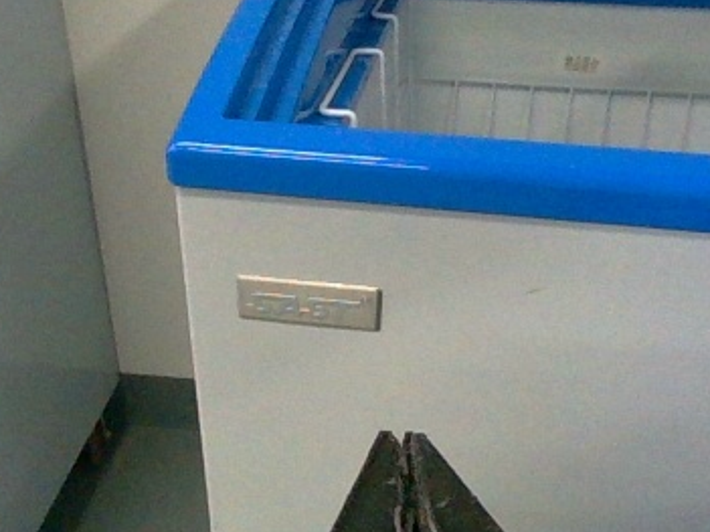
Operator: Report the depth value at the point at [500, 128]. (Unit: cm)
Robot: About 88.9 cm from the camera.
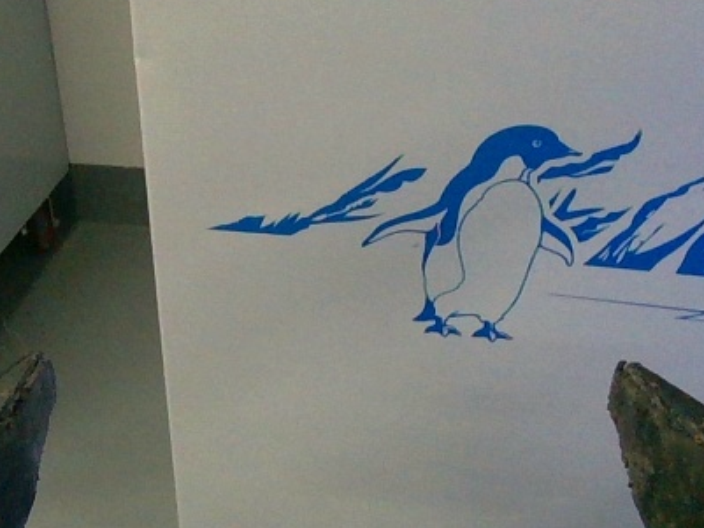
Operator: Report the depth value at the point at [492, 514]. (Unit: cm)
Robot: About 49.0 cm from the camera.
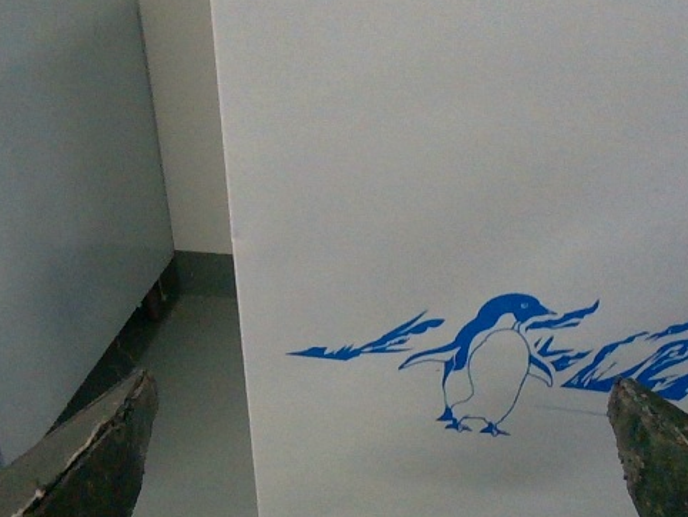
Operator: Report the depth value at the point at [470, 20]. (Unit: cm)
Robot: About 29.6 cm from the camera.
